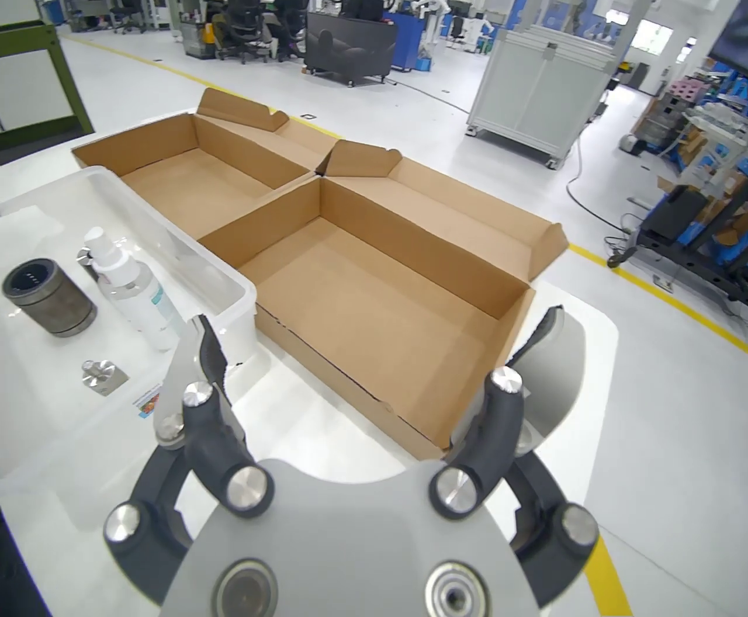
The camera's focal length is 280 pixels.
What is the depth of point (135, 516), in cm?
6.3
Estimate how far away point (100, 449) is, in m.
0.179
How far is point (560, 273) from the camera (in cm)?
142.6
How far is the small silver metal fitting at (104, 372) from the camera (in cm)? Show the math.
Actual size ≈ 2.8 cm
Endpoints: (90, 389), (113, 363)
Apparent size = √((113 - 90)² + (389 - 363)²) = 35 px
Depth = focal length · actual size / apparent size = 280 · 2.8 / 35 = 22.4 cm
